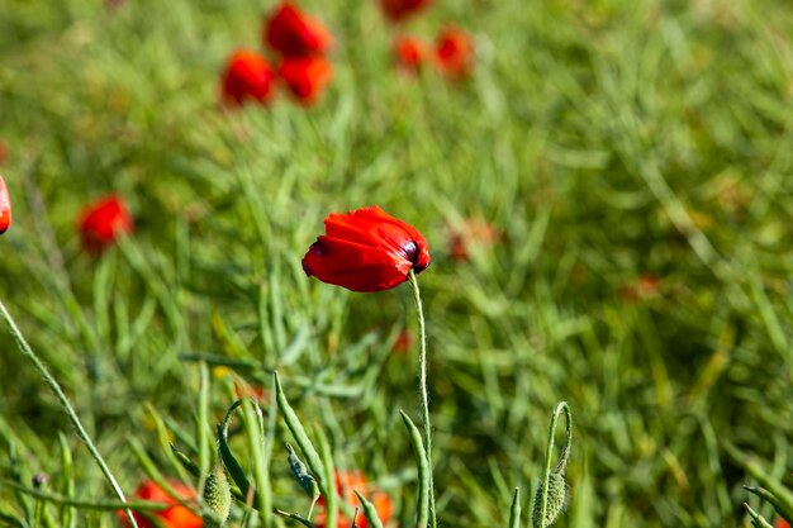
From where this photo was taken, how far away is the poppy petal at [355, 265]? Give it in cm. Reply in plain English.
Answer: About 62.9 cm from the camera.
Tell me the distance from the camera to the surface at [348, 258]. Give it in cm. Reply in plain English.
Answer: Its depth is about 63.0 cm.
Range to the surface at [381, 228]? Give it in cm. Reply in plain English.
Answer: Approximately 63.2 cm.
What is the distance between the camera and the surface at [384, 264]? Give it in cm. Reply in plain English.
Answer: I'd estimate 62.2 cm.
Estimate how far from the lens the surface at [348, 248] is. Give it in cm. Reply in plain English.
Answer: It's about 63.1 cm away.
If you measured straight from the surface at [381, 228] to the poppy petal at [355, 265] with a ruler, what would you get? Give it in cm. Reply in plain English.
Answer: I'd say 1.8 cm.
